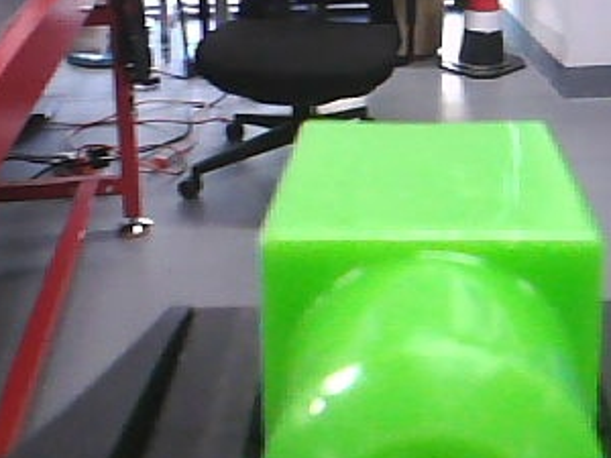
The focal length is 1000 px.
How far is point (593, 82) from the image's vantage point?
306.7 cm

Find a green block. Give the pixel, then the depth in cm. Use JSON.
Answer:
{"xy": [432, 229], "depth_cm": 9.0}

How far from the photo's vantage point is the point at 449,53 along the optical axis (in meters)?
3.424

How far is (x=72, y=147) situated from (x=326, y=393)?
113.21 inches

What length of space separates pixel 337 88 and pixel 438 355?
2.224 meters

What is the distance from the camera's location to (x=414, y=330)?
8.1cm

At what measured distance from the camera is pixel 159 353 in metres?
0.108

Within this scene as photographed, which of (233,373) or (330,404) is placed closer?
(330,404)

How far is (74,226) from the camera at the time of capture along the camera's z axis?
7.232 ft

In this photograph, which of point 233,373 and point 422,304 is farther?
point 233,373

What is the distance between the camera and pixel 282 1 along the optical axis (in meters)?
2.683

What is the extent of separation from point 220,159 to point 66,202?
0.388m

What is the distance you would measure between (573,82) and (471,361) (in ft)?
10.291

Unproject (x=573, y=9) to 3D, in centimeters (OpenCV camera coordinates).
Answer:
(82.6, -67.3, 296.4)

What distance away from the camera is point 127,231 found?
2.432 meters

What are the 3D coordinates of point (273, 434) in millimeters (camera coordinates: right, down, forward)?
(-2, 16, 85)

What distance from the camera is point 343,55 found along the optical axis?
2.341 m
